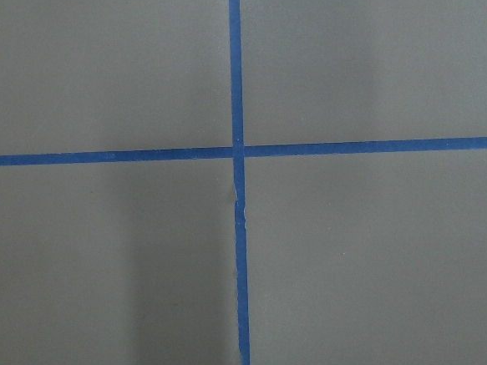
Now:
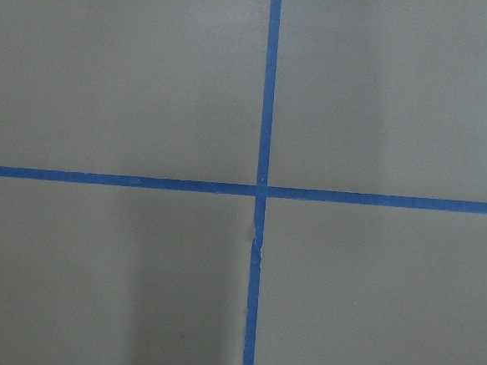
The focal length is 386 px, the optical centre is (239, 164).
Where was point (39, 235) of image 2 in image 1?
[22, 221]
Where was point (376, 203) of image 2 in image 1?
[356, 151]
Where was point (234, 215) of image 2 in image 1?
[213, 179]
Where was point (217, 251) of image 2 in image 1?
[201, 217]
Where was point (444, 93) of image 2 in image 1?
[418, 28]
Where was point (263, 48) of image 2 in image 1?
[224, 2]
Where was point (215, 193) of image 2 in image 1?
[191, 159]
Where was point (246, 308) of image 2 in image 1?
[236, 270]
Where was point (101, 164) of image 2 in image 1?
[73, 143]
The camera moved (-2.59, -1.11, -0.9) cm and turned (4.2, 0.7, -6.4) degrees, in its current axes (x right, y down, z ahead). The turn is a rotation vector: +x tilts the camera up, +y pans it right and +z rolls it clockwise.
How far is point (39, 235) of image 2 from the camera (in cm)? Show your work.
Same point in image 1: (22, 221)
Lens distortion: small
Corrected for the turn = (22, 221) rotated by (-4.2, -0.7, 6.4) degrees = (7, 225)
Shift in x = 7 - 39 = -32 px
Pixels from centre = 7 - 239 = -232 px
Depth = (focal length * move right - pixels from centre * move ahead) / shift = (386 * (-2.59) - (-232) * (-0.9)) / (-32) = (-999.74 - 208.8) / (-32) = -1208.54 / (-32) = 37.8 cm
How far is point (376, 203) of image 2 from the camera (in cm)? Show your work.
Same point in image 1: (356, 151)
Lens distortion: small
Corrected for the turn = (356, 151) rotated by (-4.2, -0.7, 6.4) degrees = (350, 192)
Shift in x = 350 - 376 = -26 px
Pixels from centre = 350 - 239 = 111 px
Depth = (focal length * move right - pixels from centre * move ahead) / shift = (386 * (-2.59) - 111 * (-0.9)) / (-26) = (-999.74 - (-99.9)) / (-26) = -899.84 / (-26) = 34.6 cm
